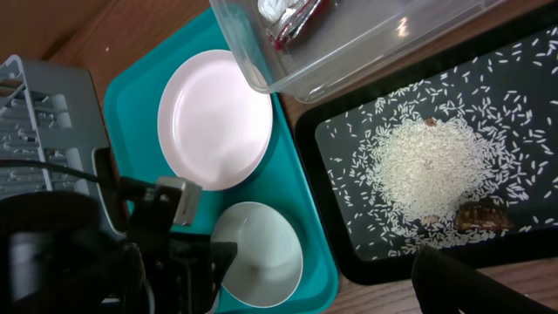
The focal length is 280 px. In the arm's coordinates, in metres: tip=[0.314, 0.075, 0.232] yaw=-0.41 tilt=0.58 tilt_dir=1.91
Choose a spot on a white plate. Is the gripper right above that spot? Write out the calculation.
White plate: at (215, 114)
Where the gripper would land: (364, 184)
Error right in the image ≈ -0.200 m
Error up in the image ≈ 0.086 m
Image right, in the arm's axes = (cos(yaw), sin(yaw)) = (cos(-0.41), sin(-0.41)) = (0.917, -0.399)
Image up, in the arm's axes = (-sin(yaw), cos(yaw)) = (0.399, 0.917)
Move = error right * image right + error up * image up = -0.200 * (0.917, -0.399) + 0.086 * (0.399, 0.917) = (-0.149, 0.159) m
New position = tip + move = (0.314, 0.075) + (-0.149, 0.159) = (0.165, 0.234) m
Length of the move = sqrt((-0.149)^2 + 0.159^2) = 0.218 m
Lined up (within 0.02 m)? 0.218 >= 0.02, so no
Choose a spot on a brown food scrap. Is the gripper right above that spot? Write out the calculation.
Brown food scrap: at (481, 215)
Where the gripper would land: (364, 184)
Error right in the image ≈ 0.105 m
Error up in the image ≈ -0.021 m
Image right, in the arm's axes = (cos(yaw), sin(yaw)) = (cos(-0.41), sin(-0.41)) = (0.917, -0.399)
Image up, in the arm's axes = (-sin(yaw), cos(yaw)) = (0.399, 0.917)
Move = error right * image right + error up * image up = 0.105 * (0.917, -0.399) + (-0.021) * (0.399, 0.917) = (0.088, -0.061) m
New position = tip + move = (0.314, 0.075) + (0.088, -0.061) = (0.402, 0.014) m
Length of the move = sqrt(0.088^2 + (-0.061)^2) = 0.107 m
Lined up (within 0.02 m)? 0.107 >= 0.02, so no
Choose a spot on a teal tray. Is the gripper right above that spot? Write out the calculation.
Teal tray: at (275, 186)
Where the gripper would land: (364, 184)
Error right in the image ≈ -0.108 m
Error up in the image ≈ -0.009 m
Image right, in the arm's axes = (cos(yaw), sin(yaw)) = (cos(-0.41), sin(-0.41)) = (0.917, -0.399)
Image up, in the arm's axes = (-sin(yaw), cos(yaw)) = (0.399, 0.917)
Move = error right * image right + error up * image up = -0.108 * (0.917, -0.399) + (-0.009) * (0.399, 0.917) = (-0.103, 0.035) m
New position = tip + move = (0.314, 0.075) + (-0.103, 0.035) = (0.211, 0.110) m
Length of the move = sqrt((-0.103)^2 + 0.035^2) = 0.109 m
Lined up (within 0.02 m)? 0.109 >= 0.02, so no
